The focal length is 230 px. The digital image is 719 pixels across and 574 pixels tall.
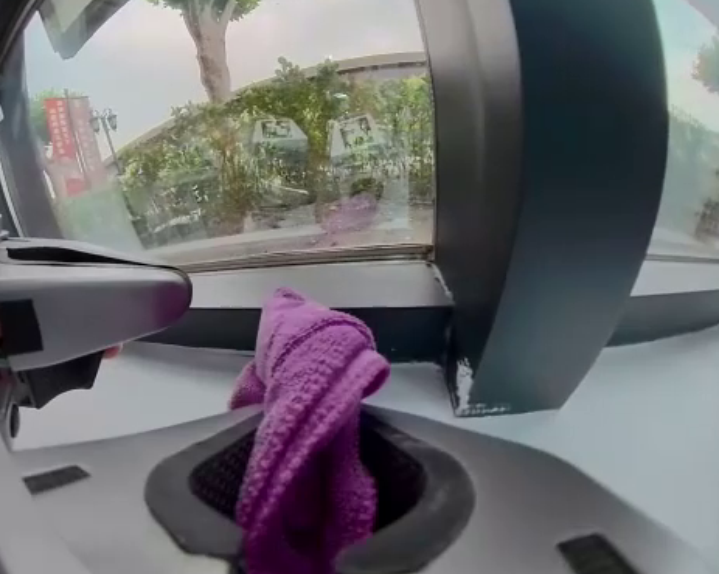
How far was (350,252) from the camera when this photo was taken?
0.21 m

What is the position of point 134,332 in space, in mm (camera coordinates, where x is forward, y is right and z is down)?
(62, -83, 18)

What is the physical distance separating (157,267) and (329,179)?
17.8 cm

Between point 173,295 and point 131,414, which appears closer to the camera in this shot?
point 173,295

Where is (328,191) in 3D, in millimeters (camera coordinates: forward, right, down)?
(216, -28, -93)

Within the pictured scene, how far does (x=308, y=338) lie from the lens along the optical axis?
8.7 cm

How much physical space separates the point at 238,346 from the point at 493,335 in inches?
7.11

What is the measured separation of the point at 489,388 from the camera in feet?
0.37

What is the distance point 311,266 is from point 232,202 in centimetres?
12.9

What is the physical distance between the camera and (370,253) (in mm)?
213

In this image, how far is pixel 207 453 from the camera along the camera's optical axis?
0.168 ft

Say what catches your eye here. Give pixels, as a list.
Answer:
- dark upright post (550, 145)
- purple cloth (308, 456)

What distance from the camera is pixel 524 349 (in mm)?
98

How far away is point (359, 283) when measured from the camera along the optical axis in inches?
6.90

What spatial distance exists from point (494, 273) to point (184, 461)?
12.3 centimetres

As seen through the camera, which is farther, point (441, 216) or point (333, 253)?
point (333, 253)

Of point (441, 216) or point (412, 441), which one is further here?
point (441, 216)

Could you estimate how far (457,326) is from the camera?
13.6 cm
